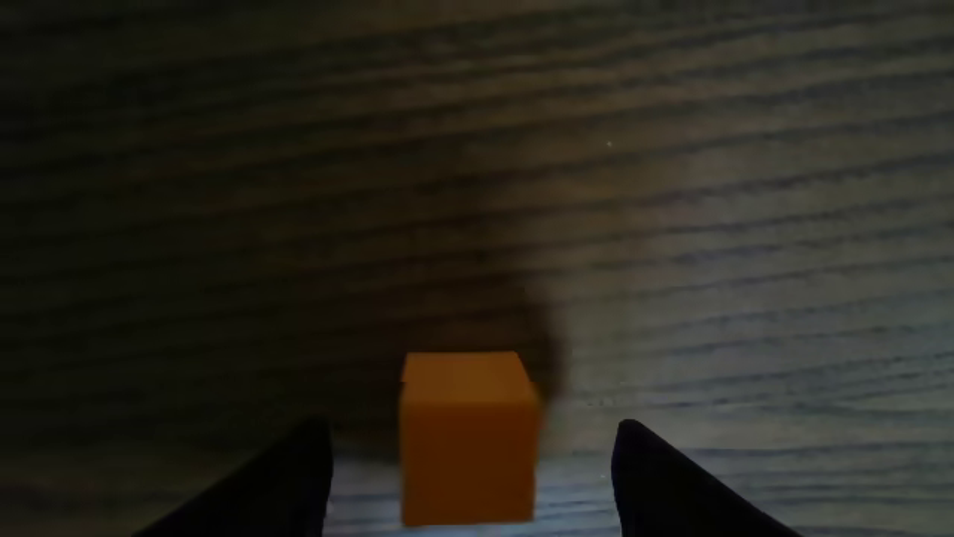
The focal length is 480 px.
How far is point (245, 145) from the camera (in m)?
0.101
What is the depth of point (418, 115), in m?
0.103
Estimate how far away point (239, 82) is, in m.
0.099
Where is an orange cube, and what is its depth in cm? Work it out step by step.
Location: (465, 425)
Edge pixels: (400, 439), (539, 437)
Apparent size = √((539 - 400)² + (439 - 437)²) = 139 px
Real size ≈ 2.6 cm
Depth = focal length · real size / apparent size = 480 · 2.6 / 139 = 9.0 cm
